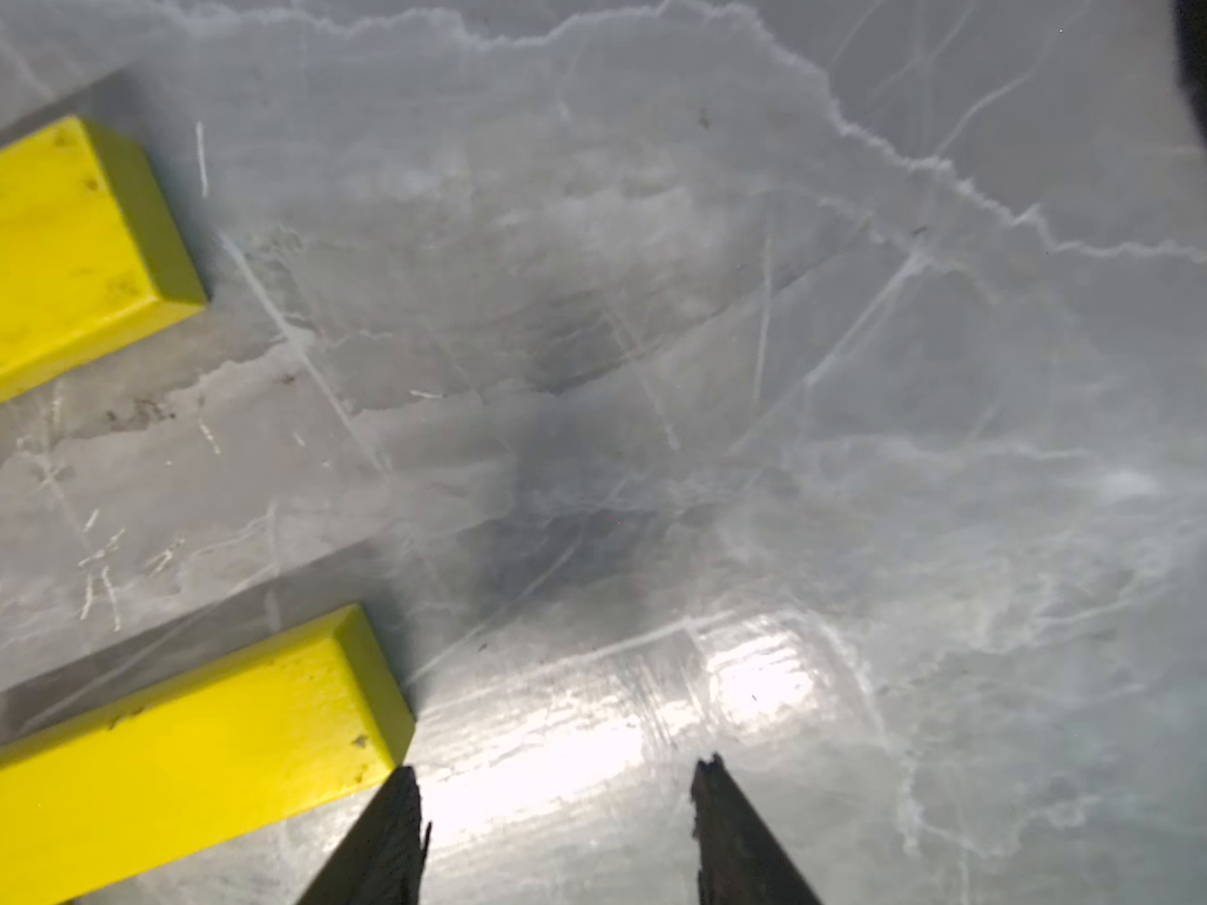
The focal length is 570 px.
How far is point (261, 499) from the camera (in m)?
0.115
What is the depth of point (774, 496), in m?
0.113
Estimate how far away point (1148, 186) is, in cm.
10.2
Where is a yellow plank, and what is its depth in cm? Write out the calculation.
Pixel: (276, 730)
Edge pixels: (142, 692), (205, 846)
Size in pixels = sqrt((205 - 142)**2 + (846 - 692)**2) = 166 px
True size ~ 3.1 cm
Depth = focal length * true size / size in pixels = 570 * 3.1 / 166 = 10.6 cm
